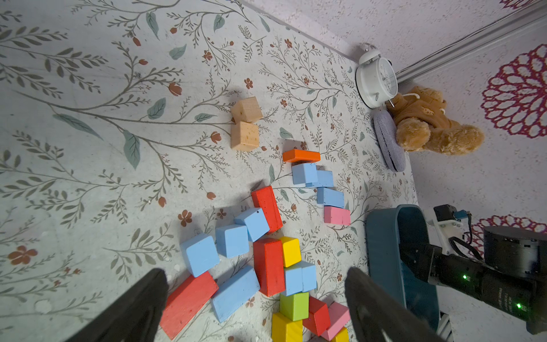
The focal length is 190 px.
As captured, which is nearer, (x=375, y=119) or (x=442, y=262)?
(x=442, y=262)

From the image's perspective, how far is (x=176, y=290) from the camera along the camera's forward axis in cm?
20.6

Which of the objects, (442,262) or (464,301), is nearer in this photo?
(442,262)

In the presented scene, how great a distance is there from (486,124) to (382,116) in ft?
1.02

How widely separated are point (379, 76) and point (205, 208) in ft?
1.73

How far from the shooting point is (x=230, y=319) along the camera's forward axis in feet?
0.78

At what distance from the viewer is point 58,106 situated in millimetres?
183

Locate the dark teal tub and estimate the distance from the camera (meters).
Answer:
(382,251), 0.386 meters

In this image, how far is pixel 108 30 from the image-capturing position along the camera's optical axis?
21.6cm

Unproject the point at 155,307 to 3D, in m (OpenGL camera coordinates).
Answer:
(-0.047, -0.058, -0.086)

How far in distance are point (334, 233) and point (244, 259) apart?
7.88 inches

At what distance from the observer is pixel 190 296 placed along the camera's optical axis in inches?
8.05

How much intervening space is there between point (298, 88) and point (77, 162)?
0.35 m

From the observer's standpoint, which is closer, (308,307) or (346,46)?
(308,307)

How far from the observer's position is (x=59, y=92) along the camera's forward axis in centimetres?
18.5

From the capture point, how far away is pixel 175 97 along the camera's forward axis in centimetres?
24.6

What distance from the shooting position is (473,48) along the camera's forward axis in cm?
53.4

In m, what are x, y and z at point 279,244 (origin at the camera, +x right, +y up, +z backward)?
(0.027, -0.096, -0.259)
